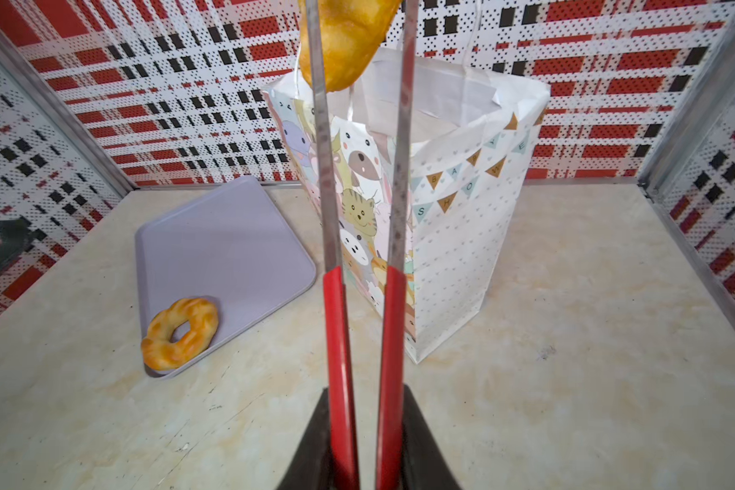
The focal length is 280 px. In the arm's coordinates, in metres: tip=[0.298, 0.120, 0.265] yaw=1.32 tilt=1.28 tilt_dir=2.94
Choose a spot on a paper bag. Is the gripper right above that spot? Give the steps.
Paper bag: at (460, 210)
Going straight down, the gripper lands at: (363, 409)
Gap right in the image ≈ 0.068 m
Gap up in the image ≈ 0.141 m
Image right, in the arm's axes = (cos(yaw), sin(yaw)) = (cos(1.32), sin(1.32)) = (0.248, 0.969)
Image up, in the arm's axes = (-sin(yaw), cos(yaw)) = (-0.969, 0.248)
Move = gap right * image right + gap up * image up = 0.068 * (0.248, 0.969) + 0.141 * (-0.969, 0.248) = (-0.120, 0.101) m
New position = tip + move = (0.298, 0.120) + (-0.120, 0.101) = (0.178, 0.221) m
Distance to move = sqrt((-0.120)^2 + 0.101^2) = 0.157 m
Lined up (within 0.02 m)? 0.157 >= 0.02, so no
